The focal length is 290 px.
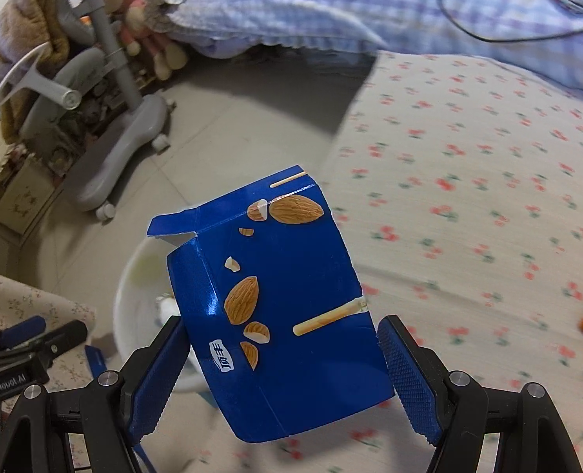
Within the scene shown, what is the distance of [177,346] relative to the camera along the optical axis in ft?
0.27

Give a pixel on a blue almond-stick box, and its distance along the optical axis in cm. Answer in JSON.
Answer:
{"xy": [280, 300], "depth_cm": 8.6}

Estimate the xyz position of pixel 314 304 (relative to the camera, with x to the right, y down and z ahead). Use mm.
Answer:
(7, 20, 86)

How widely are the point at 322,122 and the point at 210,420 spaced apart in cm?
78.1

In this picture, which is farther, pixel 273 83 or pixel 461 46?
pixel 273 83

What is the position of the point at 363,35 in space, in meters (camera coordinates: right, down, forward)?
(0.131, -0.364, 0.426)

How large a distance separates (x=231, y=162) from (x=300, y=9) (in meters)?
0.47

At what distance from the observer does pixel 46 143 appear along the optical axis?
1135mm

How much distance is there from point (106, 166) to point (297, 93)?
0.72m

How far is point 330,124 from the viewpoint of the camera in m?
0.76

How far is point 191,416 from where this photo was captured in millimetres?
484

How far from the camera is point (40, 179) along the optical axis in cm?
111.3

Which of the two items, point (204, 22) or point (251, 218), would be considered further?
point (204, 22)

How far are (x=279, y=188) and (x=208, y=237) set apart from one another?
27mm

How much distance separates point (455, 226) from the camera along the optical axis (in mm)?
185

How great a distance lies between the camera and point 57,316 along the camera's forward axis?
1.482 feet

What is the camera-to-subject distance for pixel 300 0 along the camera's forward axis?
0.47 m

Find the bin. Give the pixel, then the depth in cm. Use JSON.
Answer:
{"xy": [136, 284], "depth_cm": 29.8}

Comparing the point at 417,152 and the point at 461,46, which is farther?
the point at 461,46
